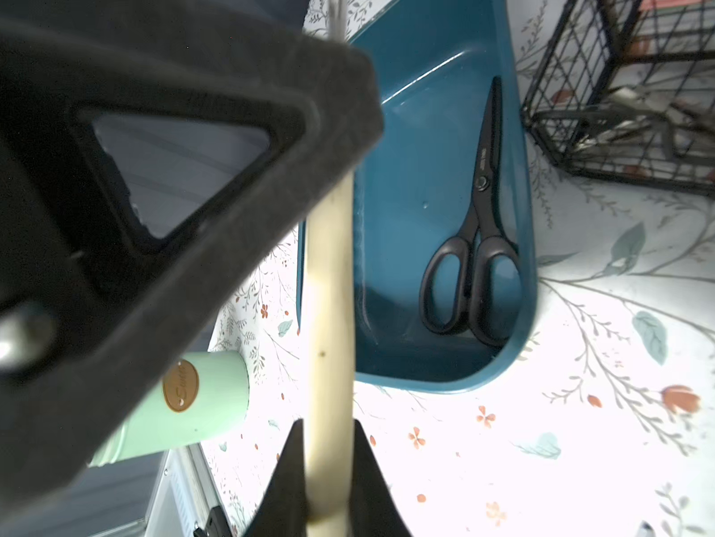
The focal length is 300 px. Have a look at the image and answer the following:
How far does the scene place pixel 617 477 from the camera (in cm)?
16.1

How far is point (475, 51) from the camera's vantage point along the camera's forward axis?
0.237 metres

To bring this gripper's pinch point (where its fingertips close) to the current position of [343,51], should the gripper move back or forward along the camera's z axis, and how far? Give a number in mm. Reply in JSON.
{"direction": "back", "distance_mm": 40}

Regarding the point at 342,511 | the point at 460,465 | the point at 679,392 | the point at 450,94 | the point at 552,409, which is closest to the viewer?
the point at 342,511

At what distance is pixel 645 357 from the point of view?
0.160 meters

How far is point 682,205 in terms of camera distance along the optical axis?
0.159m

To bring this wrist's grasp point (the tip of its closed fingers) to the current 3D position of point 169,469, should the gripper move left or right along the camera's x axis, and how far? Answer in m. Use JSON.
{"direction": "left", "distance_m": 0.329}

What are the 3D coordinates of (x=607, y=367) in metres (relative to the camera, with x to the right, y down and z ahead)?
(0.127, 0.047, 0.168)

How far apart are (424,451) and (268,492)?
7.43 inches

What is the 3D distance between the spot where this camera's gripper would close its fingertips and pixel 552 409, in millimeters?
146

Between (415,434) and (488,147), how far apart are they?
200 millimetres

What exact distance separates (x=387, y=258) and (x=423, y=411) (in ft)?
0.377

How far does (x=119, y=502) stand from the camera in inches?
20.44

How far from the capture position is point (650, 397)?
158 mm

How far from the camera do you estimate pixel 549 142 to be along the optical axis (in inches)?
6.24

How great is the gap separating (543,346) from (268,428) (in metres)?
0.294

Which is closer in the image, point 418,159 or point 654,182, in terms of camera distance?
point 654,182

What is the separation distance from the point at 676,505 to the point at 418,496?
0.133 m

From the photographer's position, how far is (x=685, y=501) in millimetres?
147

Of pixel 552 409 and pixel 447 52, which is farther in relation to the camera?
pixel 447 52

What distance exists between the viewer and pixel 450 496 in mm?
208

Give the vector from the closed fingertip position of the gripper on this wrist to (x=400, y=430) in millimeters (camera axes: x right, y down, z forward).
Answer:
(40, 67, 142)

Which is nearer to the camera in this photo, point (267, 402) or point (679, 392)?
point (679, 392)

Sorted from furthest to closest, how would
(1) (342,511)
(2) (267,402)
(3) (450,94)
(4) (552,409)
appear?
1. (2) (267,402)
2. (3) (450,94)
3. (4) (552,409)
4. (1) (342,511)

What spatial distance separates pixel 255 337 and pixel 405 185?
0.264 metres

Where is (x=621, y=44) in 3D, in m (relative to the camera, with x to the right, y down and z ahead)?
(0.143, -0.114, 0.176)

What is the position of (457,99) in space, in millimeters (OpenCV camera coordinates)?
(77, -124, 242)
